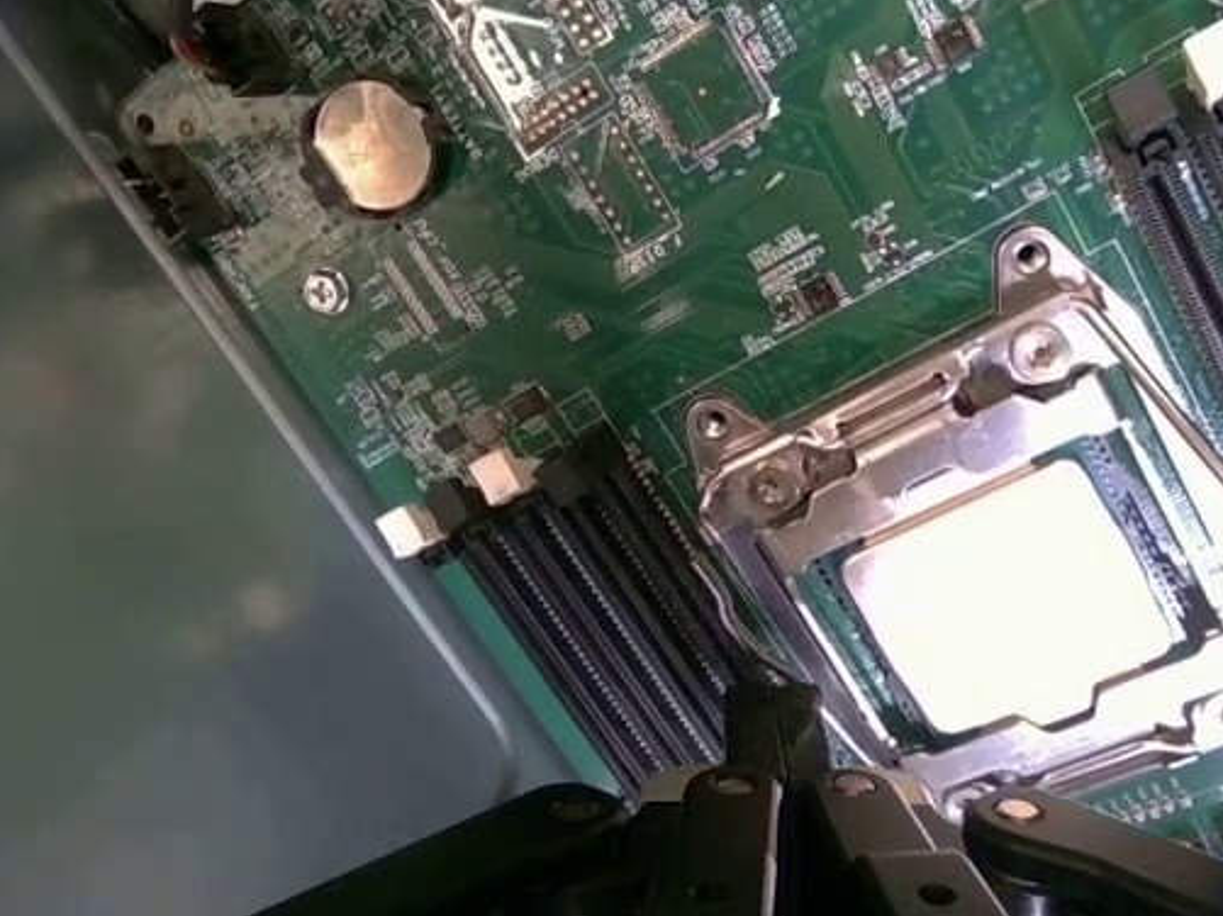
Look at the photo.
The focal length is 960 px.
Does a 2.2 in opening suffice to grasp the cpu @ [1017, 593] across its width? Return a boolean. True
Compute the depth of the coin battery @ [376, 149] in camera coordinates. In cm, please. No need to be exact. 15 cm
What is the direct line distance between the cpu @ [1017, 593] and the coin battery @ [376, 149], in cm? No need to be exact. 12 cm
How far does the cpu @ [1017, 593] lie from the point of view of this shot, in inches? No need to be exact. 6 in
